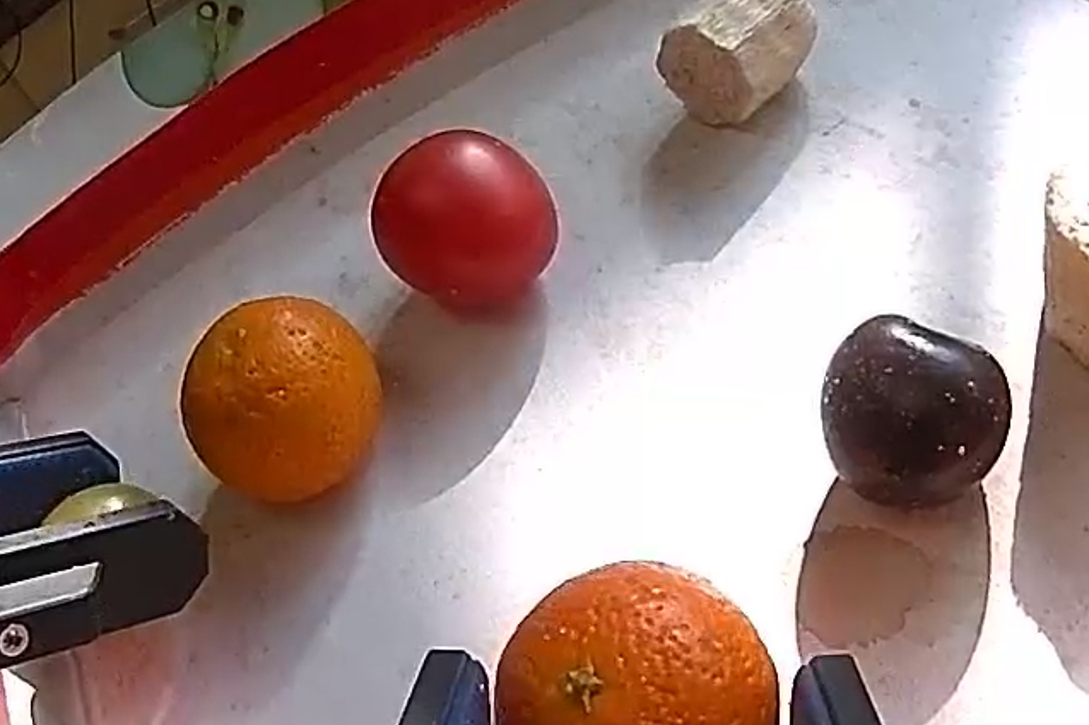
1. width of the dark plum more than 5 cm? Answer yes or no.
No.
2. In the photo, is the small round orange at [636, 703] further right or further left than the dark plum?
left
3. To get to the small round orange at [636, 703], does the dark plum need to travel up or down in the frame?
down
